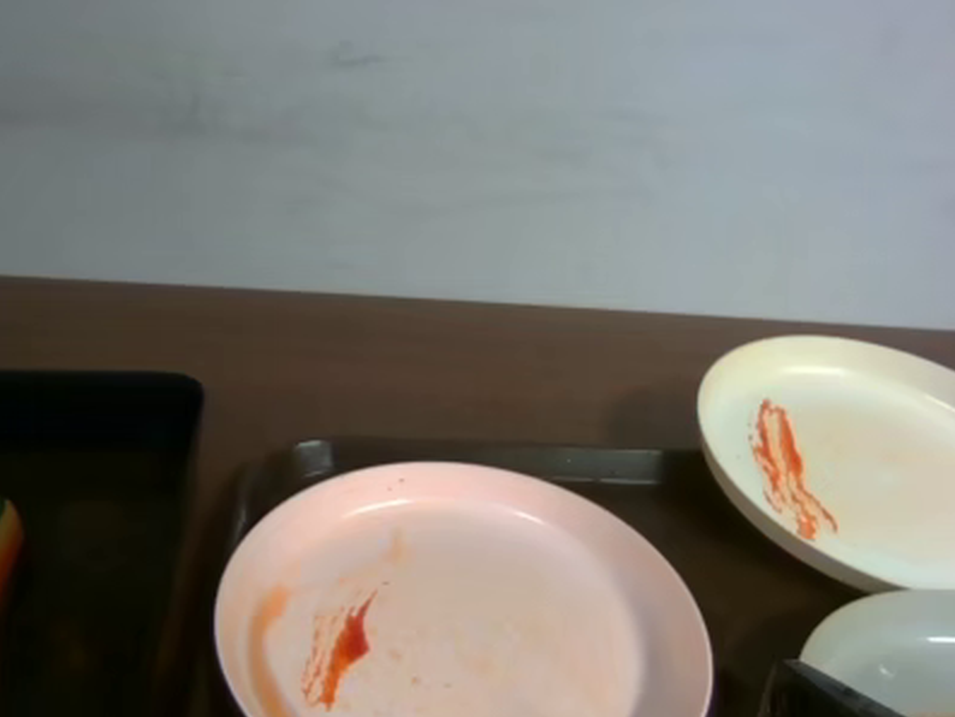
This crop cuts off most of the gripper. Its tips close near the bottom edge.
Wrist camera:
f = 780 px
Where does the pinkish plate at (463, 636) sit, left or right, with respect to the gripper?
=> right
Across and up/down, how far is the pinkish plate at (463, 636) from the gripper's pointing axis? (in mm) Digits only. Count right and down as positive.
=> [33, 138]
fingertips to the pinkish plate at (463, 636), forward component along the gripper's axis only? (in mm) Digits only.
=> 175
